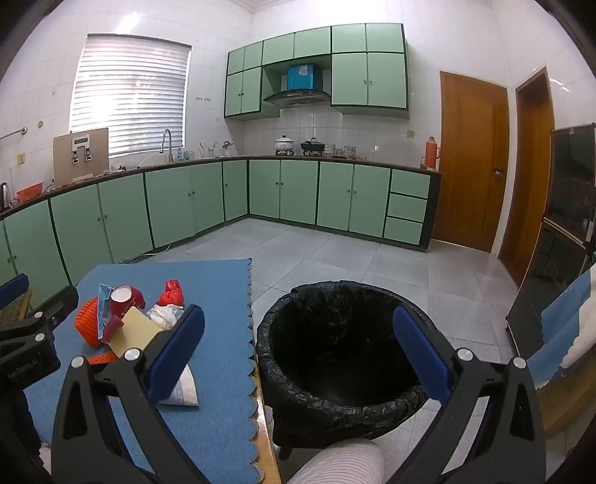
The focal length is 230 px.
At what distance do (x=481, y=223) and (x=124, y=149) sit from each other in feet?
12.646

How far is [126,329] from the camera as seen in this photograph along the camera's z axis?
266 millimetres

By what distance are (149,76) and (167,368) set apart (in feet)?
9.074

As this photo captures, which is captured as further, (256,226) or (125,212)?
(256,226)

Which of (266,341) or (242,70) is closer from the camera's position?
(266,341)

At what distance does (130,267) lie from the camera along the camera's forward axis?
568 millimetres

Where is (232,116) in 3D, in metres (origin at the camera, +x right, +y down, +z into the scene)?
(-0.888, -1.685, 2.604)

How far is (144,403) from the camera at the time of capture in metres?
0.041

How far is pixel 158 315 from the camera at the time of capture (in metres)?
0.329

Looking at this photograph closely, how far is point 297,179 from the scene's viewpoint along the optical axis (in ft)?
7.715

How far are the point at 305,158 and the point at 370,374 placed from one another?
213.5 cm

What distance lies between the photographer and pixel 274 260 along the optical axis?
1785 millimetres

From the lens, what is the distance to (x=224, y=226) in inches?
98.51

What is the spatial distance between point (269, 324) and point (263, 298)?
959mm

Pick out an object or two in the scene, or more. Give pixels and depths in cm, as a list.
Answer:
- black-lined round bin [335,357]: 51.8 cm

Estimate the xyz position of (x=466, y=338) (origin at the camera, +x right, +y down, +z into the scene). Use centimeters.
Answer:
(90.2, 51.7, 91.4)

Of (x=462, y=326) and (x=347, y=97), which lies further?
(x=347, y=97)

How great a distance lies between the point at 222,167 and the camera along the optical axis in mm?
2246
